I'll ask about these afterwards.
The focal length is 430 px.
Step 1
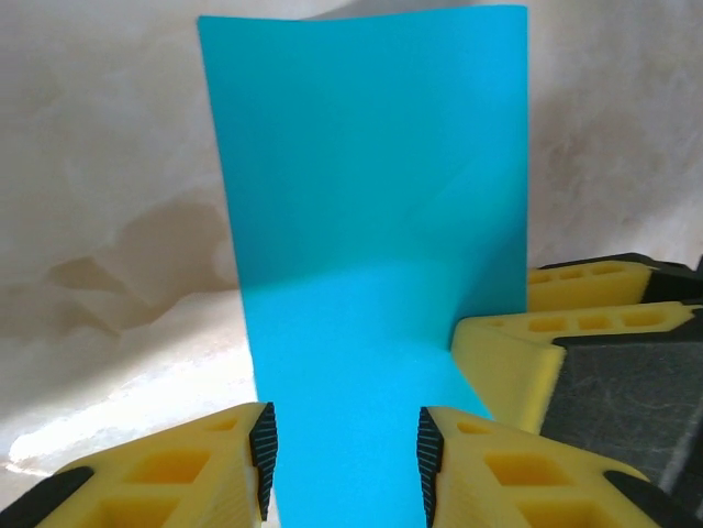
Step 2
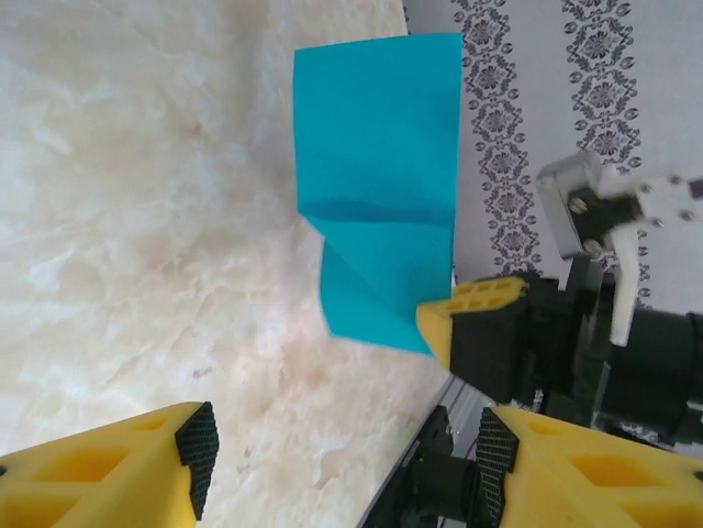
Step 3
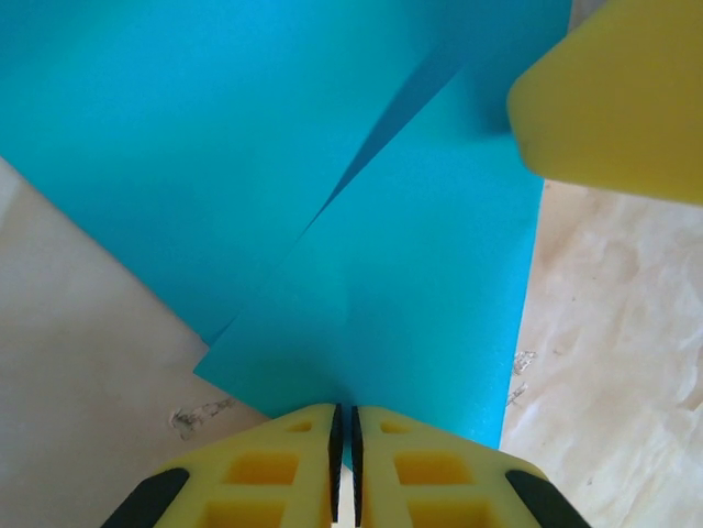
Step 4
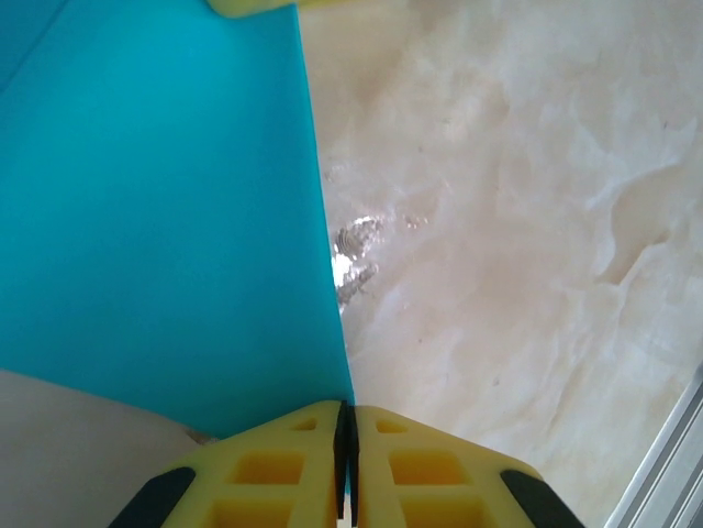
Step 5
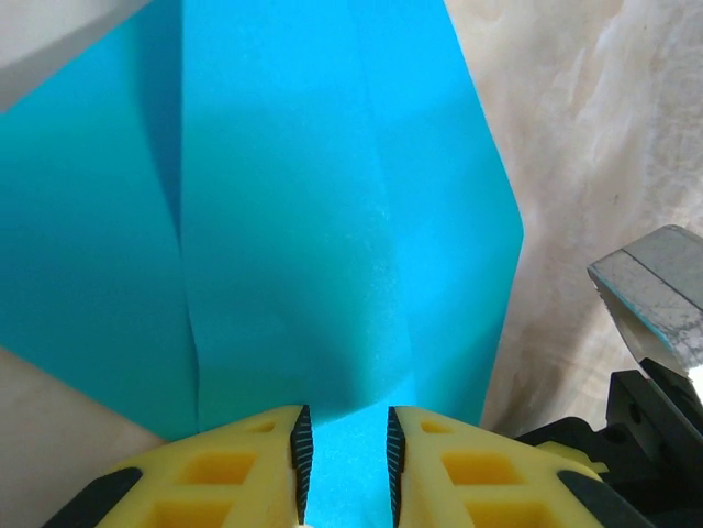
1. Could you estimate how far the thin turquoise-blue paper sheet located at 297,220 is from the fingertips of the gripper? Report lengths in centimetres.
4.6cm
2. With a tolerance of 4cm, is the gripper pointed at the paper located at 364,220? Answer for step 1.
yes
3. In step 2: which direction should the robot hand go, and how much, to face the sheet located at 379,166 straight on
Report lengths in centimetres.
1.7cm to the right and 1.7cm up
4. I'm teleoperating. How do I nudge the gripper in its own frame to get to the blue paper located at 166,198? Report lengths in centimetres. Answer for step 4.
3.1cm to the left, 5.1cm up and 0.0cm forward
